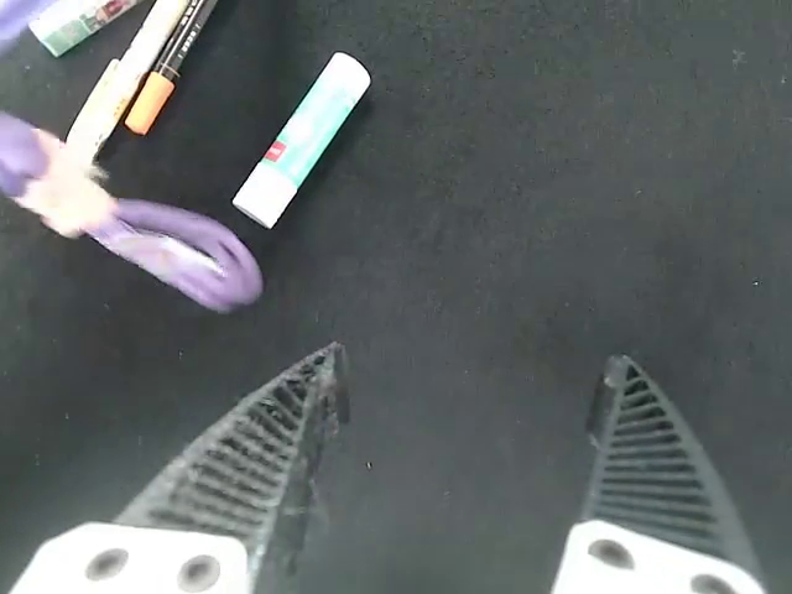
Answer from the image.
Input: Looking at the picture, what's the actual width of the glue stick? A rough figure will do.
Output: 2 cm.
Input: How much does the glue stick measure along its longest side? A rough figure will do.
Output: 8 cm.
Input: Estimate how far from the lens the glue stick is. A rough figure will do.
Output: 23 cm.
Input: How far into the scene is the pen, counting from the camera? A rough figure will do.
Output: 24 cm.
